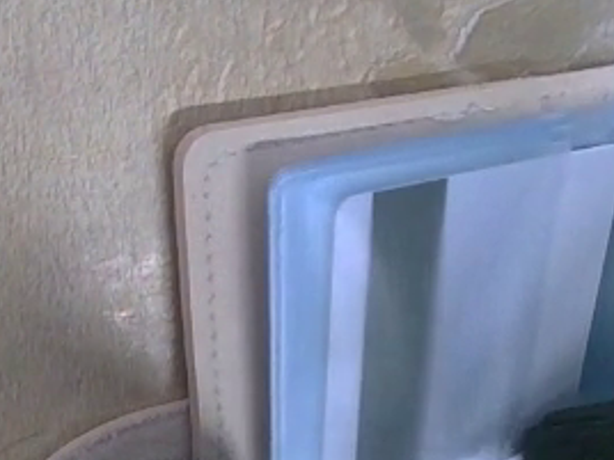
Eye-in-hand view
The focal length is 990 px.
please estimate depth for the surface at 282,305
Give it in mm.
145 mm
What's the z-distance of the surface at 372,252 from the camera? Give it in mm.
149 mm
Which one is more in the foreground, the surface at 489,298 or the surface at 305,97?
the surface at 305,97
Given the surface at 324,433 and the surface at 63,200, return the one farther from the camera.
the surface at 324,433
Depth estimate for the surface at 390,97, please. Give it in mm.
145 mm
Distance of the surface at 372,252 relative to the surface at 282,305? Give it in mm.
16 mm
